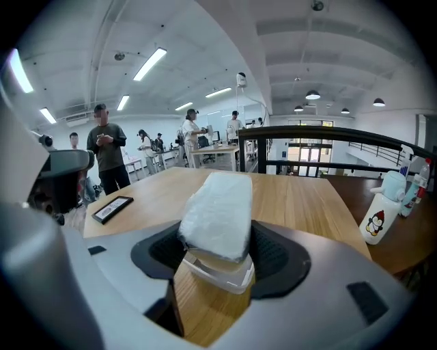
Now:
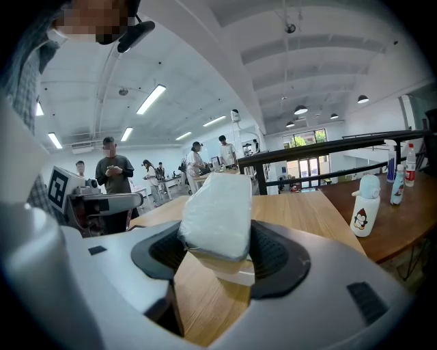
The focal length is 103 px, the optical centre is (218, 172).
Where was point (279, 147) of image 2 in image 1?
hidden
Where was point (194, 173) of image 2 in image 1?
[192, 144]
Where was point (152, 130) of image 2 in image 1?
[150, 98]
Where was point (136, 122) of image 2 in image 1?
[134, 90]
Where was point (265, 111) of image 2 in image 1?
[275, 89]
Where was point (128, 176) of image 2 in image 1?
[120, 145]
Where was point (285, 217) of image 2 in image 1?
[286, 202]
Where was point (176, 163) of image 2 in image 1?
[174, 135]
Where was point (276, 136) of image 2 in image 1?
[282, 118]
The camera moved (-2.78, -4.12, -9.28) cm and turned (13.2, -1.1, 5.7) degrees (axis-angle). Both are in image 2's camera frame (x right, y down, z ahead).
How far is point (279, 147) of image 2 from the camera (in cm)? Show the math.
In image 1: hidden, so can't triangulate
Estimated depth ~ 518.8 cm
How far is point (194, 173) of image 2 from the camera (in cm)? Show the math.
In image 1: (192, 144)
Lens distortion: small
With the camera's turn undone = (192, 144) rotated by (-13.2, 1.1, -5.7) degrees = (193, 171)
Parallax in y = 171 - 173 = -2 px, too small to triangulate
Estimated depth ~ 250.3 cm
